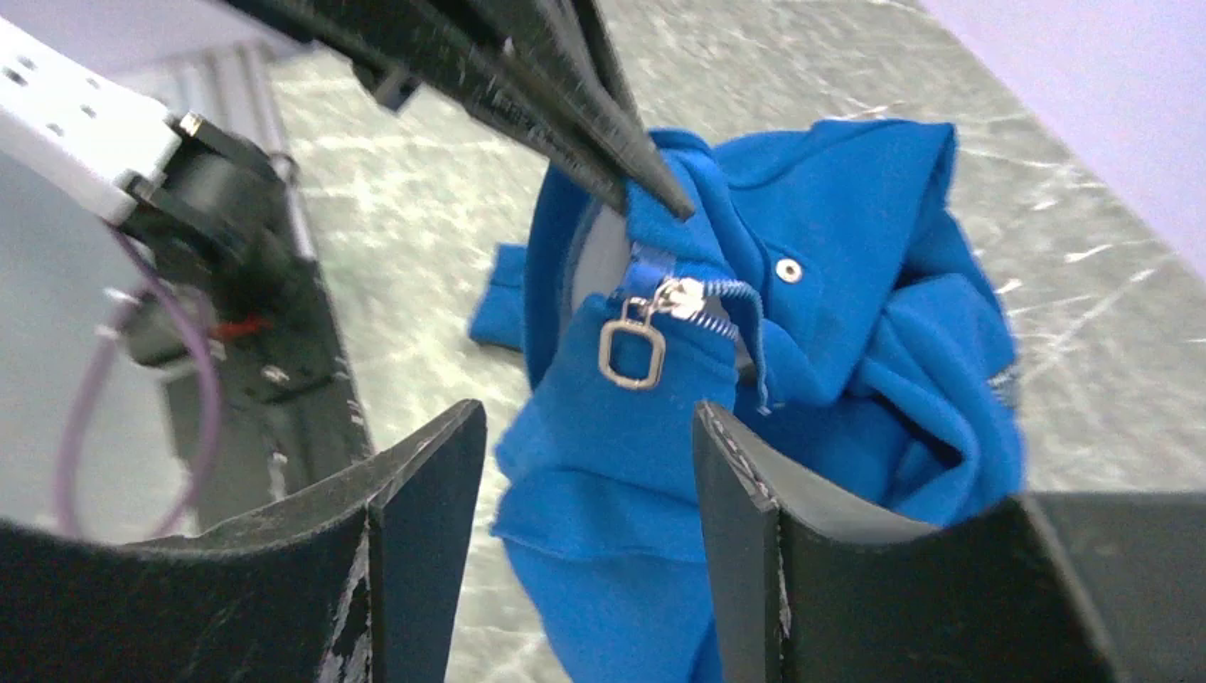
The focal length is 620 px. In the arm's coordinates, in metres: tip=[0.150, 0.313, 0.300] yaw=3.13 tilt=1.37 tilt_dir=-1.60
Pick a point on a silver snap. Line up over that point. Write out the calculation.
Silver snap: pixel (790, 271)
Where the gripper would land: (586, 492)
Gap right in the picture ≈ 0.107 m
Gap up in the picture ≈ 0.136 m
Picture right, in the arm's axes = (cos(yaw), sin(yaw)) = (cos(3.13), sin(3.13)) = (-1.000, 0.012)
Picture up, in the arm's axes = (-sin(yaw), cos(yaw)) = (-0.012, -1.000)
Move = gap right × picture right + gap up × picture up = 0.107 × (-1.000, 0.012) + 0.136 × (-0.012, -1.000) = (-0.109, -0.135) m
New position = tip + move = (0.150, 0.313) + (-0.109, -0.135) = (0.041, 0.178) m
Distance to move = √((-0.109)² + (-0.135)²) = 0.174 m
Already lined up (within 0.02 m)? 0.174 ≥ 0.02, so no
